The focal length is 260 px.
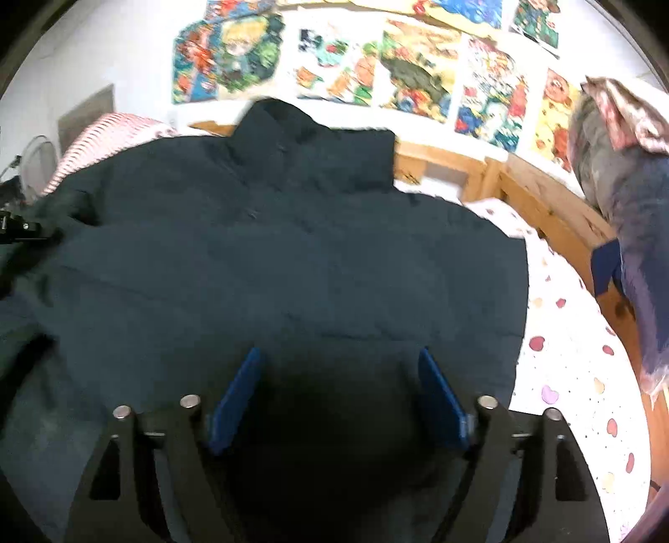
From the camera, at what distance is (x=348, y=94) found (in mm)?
682

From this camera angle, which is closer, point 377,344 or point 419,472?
point 419,472

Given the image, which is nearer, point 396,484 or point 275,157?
point 396,484

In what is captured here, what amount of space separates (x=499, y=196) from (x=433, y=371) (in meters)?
0.82

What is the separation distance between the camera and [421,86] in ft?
2.02

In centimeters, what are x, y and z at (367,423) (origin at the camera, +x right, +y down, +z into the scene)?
(1.5, 7.1, 11.5)

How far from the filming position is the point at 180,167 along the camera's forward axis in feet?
0.88

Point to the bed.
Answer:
(577, 376)

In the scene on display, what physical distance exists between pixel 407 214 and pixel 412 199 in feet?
0.11

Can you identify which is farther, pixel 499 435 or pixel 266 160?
pixel 266 160

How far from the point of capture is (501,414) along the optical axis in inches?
2.45

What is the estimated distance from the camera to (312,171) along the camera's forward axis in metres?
0.29

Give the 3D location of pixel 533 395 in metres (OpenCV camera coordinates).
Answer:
(0.155, 0.089, 0.144)

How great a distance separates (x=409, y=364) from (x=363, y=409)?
40mm

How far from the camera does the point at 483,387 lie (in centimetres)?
11.8

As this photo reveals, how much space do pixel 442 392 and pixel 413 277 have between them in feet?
0.41

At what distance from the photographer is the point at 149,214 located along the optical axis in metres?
0.22

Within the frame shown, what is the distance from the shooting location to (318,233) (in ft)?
0.81
